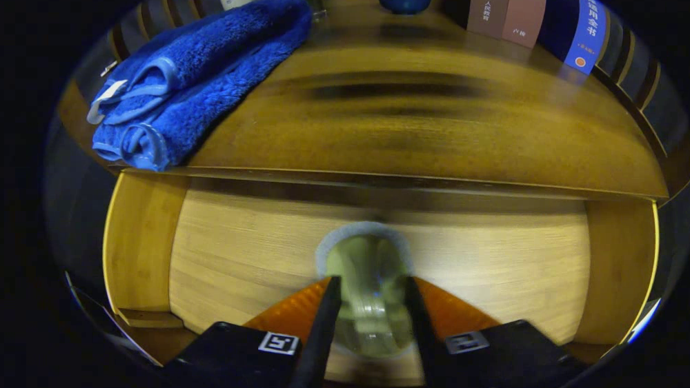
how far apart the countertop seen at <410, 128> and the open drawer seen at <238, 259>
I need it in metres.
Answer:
A string stretched from the countertop seen at <410, 128> to the open drawer seen at <238, 259> would measure 0.202 m.
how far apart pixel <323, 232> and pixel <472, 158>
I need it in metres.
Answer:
A string stretched from pixel <323, 232> to pixel <472, 158> would measure 0.146 m.
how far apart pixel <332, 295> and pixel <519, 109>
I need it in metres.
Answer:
A string stretched from pixel <332, 295> to pixel <519, 109> would measure 0.155 m.
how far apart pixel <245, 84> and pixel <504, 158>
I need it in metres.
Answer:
A string stretched from pixel <245, 84> to pixel <504, 158> would measure 0.145 m.
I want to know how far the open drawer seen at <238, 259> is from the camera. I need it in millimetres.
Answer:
The distance between the lens and the open drawer seen at <238, 259> is 197 mm.
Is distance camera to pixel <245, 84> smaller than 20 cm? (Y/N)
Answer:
Y
